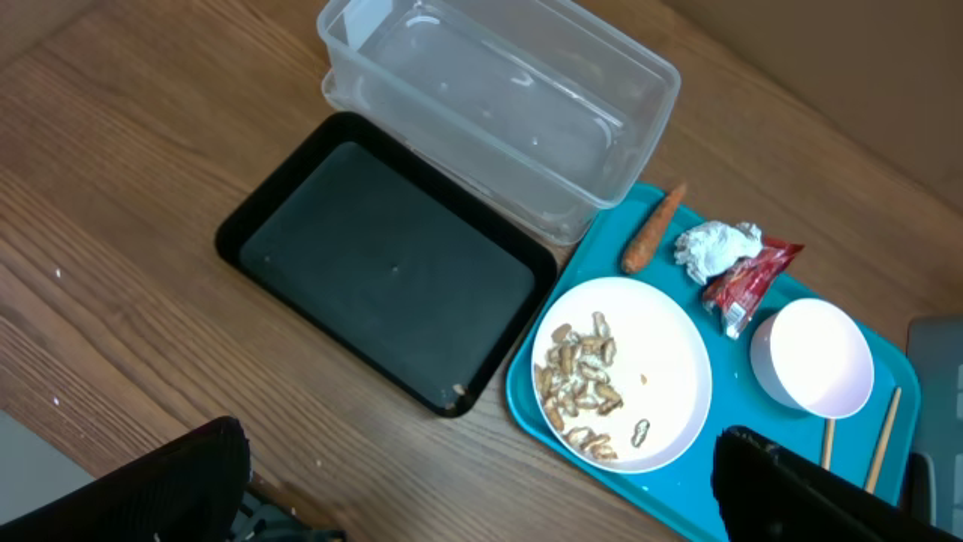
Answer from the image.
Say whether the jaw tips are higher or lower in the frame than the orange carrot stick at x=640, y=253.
lower
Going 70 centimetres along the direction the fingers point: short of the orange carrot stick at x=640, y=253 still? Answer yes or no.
no
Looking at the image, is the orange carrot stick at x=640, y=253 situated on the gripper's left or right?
right
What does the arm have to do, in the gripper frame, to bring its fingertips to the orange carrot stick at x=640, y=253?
right: 16.2 centimetres, then down: 13.2 centimetres, then forward: 39.1 centimetres
